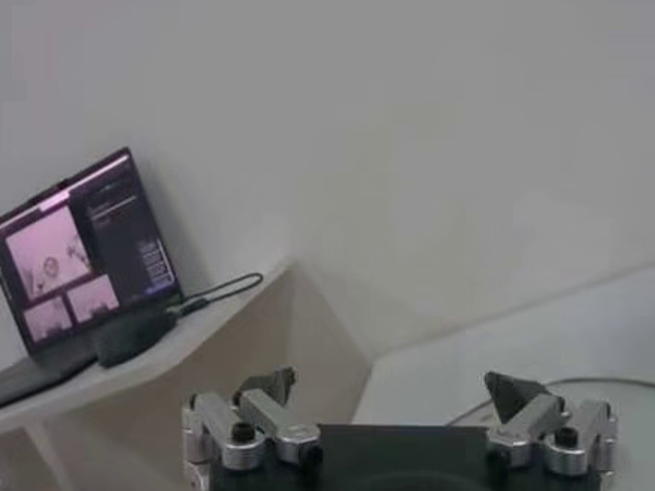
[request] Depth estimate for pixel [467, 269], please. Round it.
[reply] 70 cm
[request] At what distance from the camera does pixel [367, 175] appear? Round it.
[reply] 71 cm
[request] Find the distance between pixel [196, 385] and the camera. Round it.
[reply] 89 cm
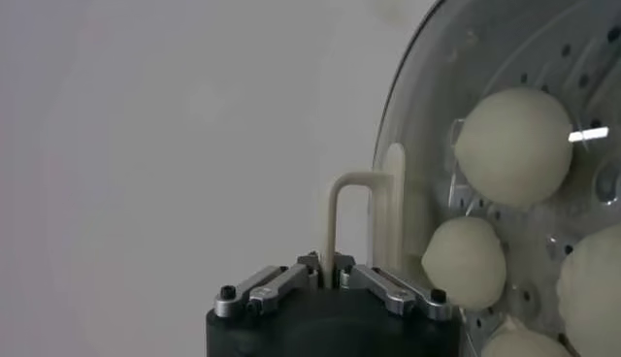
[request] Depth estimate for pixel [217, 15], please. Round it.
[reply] 50 cm
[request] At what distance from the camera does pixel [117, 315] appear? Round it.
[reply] 47 cm
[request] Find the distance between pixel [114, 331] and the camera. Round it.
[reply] 47 cm
